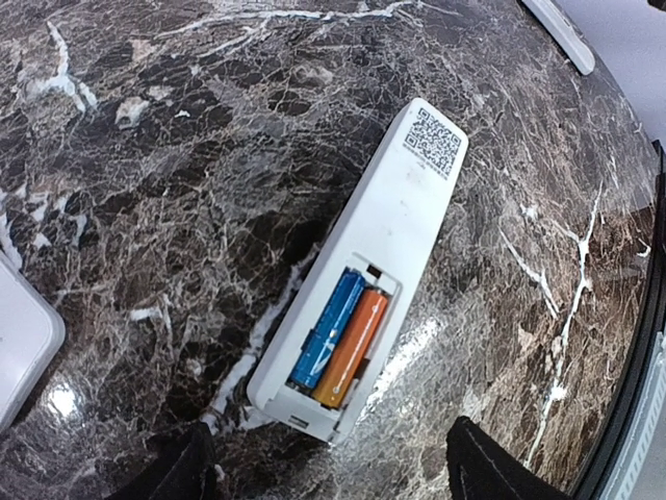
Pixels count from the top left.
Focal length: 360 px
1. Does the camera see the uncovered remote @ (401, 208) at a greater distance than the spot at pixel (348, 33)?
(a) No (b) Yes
(a)
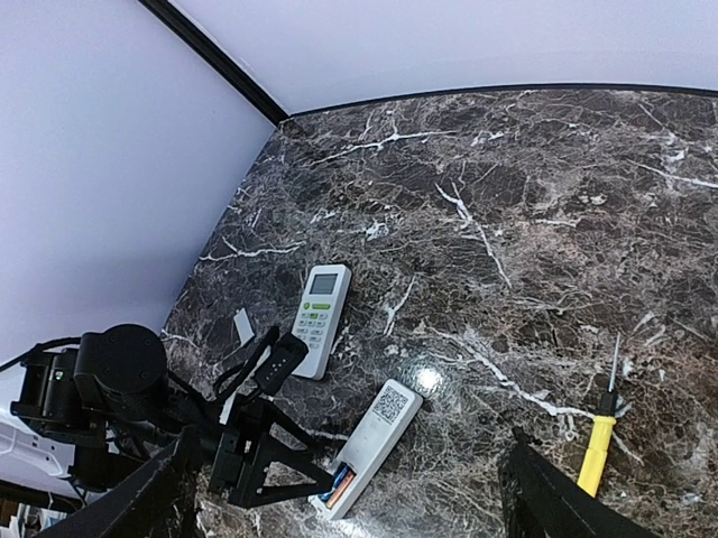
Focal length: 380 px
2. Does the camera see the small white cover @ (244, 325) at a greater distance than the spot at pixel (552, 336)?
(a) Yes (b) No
(a)
